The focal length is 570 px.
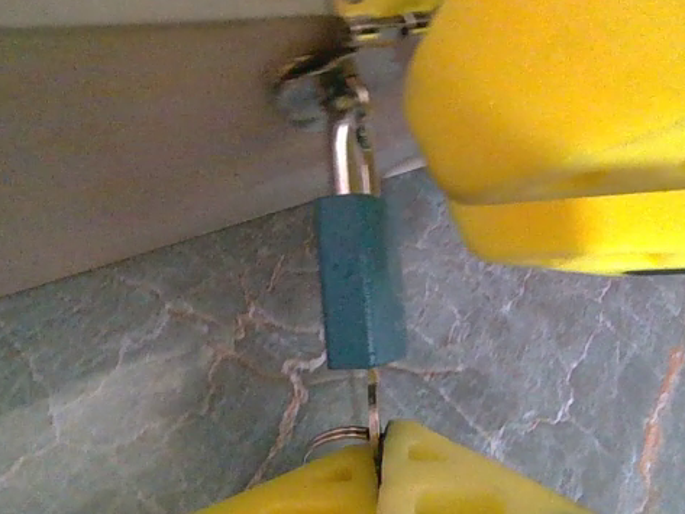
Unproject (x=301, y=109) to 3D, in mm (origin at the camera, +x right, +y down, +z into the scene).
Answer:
(-6, -24, 91)

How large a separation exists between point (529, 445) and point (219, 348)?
8.1cm

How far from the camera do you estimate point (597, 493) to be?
144 mm

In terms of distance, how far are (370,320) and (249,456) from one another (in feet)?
0.169

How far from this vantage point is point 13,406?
0.338ft

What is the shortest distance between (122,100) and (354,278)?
0.037 metres

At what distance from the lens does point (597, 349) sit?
167 millimetres

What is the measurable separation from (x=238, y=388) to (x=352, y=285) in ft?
0.167

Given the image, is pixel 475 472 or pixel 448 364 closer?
pixel 475 472

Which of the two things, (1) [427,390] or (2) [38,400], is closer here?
(2) [38,400]

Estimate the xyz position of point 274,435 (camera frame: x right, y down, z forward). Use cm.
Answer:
(-1.4, 3.7, 11.9)

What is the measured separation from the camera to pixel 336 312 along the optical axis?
3.24 inches

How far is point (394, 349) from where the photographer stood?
8.6 centimetres

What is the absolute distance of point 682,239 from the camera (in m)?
0.077

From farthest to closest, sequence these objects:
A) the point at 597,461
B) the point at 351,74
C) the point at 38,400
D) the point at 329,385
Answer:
1. the point at 597,461
2. the point at 329,385
3. the point at 38,400
4. the point at 351,74

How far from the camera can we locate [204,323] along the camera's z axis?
12.3cm

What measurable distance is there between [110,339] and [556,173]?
0.312 ft

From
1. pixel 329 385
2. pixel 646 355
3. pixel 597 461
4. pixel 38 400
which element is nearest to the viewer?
pixel 38 400

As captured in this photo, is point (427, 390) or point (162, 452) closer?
point (162, 452)

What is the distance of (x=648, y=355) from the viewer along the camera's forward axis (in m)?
0.175

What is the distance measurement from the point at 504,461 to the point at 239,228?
8.6cm

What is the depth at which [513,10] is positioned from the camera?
0.047 m

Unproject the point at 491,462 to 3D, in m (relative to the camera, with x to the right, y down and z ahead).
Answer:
(0.020, 0.027, 0.074)
